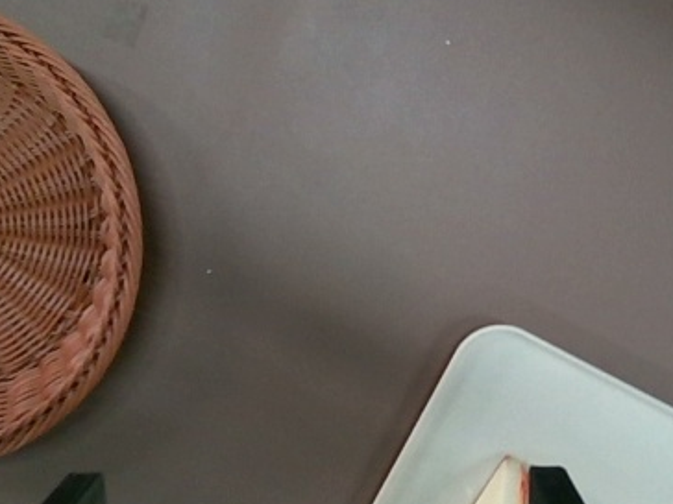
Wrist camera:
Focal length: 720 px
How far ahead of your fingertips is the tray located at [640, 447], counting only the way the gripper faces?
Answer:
30.6 cm
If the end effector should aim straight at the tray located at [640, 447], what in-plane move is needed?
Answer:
right by 20.3 cm, down by 16.0 cm
